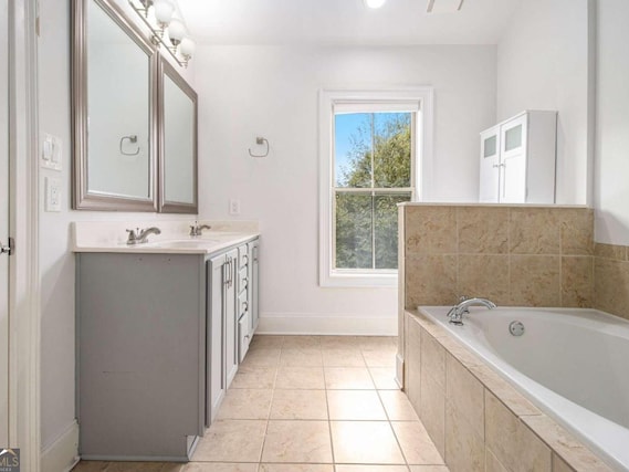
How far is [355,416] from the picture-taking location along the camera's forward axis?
1889mm

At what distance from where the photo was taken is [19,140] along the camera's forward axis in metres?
1.19

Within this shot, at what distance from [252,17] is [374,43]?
3.32 ft

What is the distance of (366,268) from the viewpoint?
3.35 m

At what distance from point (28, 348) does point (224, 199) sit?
6.75 ft

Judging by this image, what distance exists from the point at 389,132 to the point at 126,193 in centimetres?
227

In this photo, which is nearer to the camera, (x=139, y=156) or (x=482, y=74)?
(x=139, y=156)

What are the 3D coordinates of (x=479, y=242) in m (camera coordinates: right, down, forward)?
(0.93, 0.04, 2.17)

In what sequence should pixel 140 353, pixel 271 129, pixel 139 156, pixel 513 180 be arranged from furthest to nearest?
pixel 271 129 > pixel 513 180 > pixel 139 156 > pixel 140 353

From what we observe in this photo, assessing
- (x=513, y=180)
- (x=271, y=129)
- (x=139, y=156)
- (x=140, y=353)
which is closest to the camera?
(x=140, y=353)

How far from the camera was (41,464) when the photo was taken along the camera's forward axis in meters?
1.31

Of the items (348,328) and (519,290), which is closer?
(519,290)

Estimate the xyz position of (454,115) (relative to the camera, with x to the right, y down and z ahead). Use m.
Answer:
(1.18, -1.01, 3.21)

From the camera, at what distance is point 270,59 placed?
3.15 meters

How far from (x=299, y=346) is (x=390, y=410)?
1.09 m

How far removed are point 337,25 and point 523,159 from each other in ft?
5.66

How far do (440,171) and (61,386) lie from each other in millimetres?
2943

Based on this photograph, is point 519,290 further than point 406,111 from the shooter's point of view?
No

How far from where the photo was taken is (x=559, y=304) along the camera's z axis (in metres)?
2.18

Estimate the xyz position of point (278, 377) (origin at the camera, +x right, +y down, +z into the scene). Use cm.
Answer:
(-23, 87, 233)

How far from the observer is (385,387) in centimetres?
222

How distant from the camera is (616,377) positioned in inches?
64.7

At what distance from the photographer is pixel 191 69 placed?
3.06m
